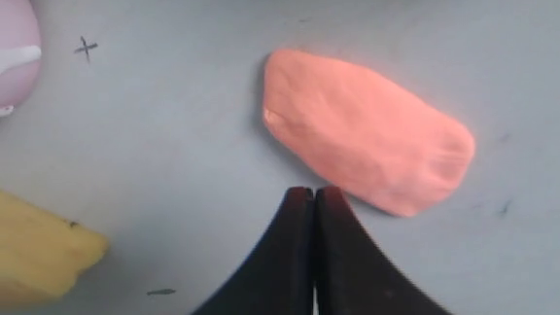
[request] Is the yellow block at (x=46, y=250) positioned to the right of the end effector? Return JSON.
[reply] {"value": false}
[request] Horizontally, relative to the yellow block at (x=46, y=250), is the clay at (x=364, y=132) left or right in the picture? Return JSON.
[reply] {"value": "right"}
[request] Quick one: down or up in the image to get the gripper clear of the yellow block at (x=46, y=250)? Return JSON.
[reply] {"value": "up"}
